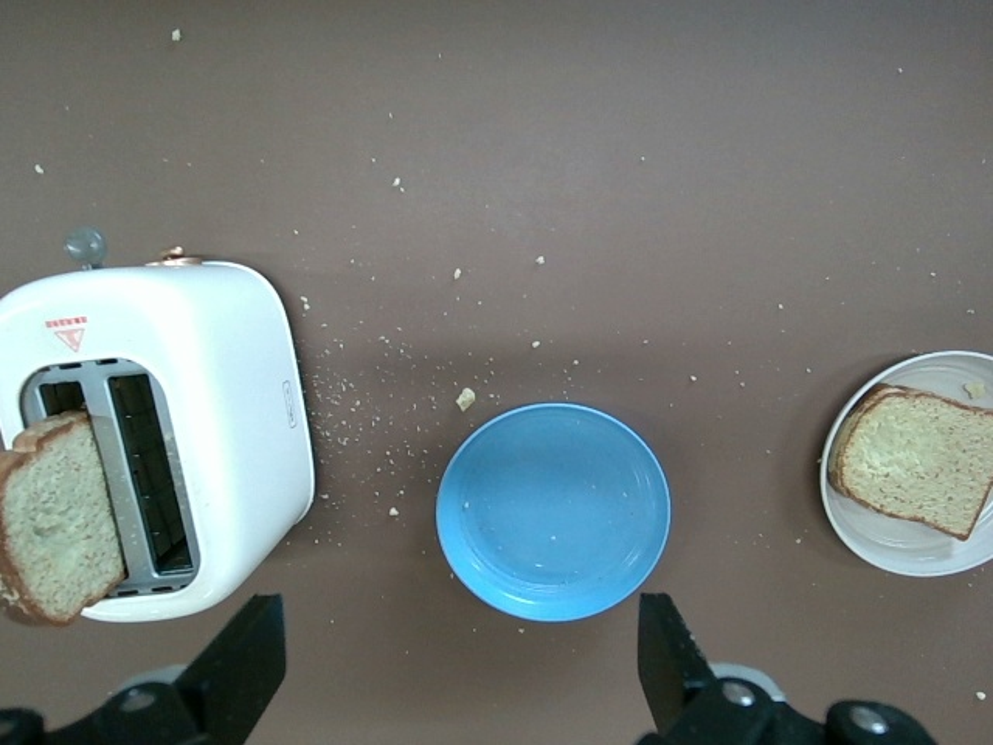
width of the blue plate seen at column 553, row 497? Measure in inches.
approx. 7.8 in
